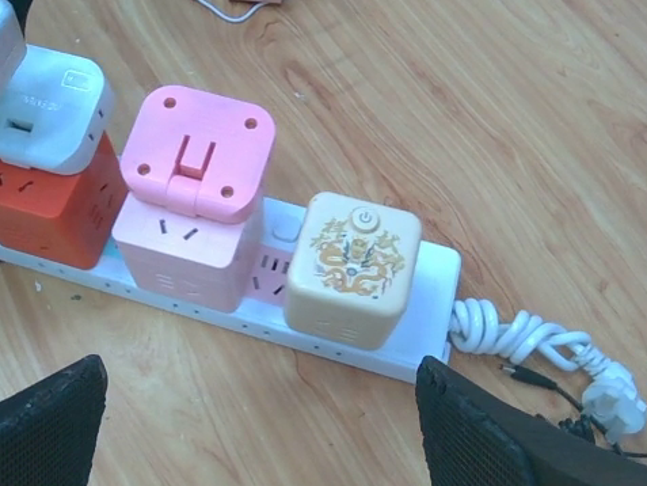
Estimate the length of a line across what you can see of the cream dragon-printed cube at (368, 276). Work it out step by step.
Physical size: about 5.1 cm
Edges: (294, 255), (411, 288)
Size in the image = sqrt((411 - 294)^2 + (288 - 255)^2) = 122 px
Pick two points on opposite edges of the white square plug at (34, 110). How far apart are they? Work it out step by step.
Physical size: about 5.5 cm
Edges: (14, 164), (56, 52)
Size in the image = sqrt((56 - 14)^2 + (164 - 52)^2) = 120 px
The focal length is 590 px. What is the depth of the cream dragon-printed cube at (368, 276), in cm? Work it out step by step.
Distance from the camera = focal length * physical size / size in the image = 590 * 5.1 / 122 = 24.7 cm
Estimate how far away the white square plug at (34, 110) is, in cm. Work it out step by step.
Distance from the camera = focal length * physical size / size in the image = 590 * 5.5 / 120 = 27.0 cm
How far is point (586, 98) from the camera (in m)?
0.421
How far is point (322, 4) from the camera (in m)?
0.446
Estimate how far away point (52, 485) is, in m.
0.115
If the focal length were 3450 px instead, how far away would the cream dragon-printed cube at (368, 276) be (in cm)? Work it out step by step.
Distance from the camera = focal length * physical size / size in the image = 3450 * 5.1 / 122 = 144.2 cm
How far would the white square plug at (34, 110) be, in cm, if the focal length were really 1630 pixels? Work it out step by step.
Distance from the camera = focal length * physical size / size in the image = 1630 * 5.5 / 120 = 74.7 cm
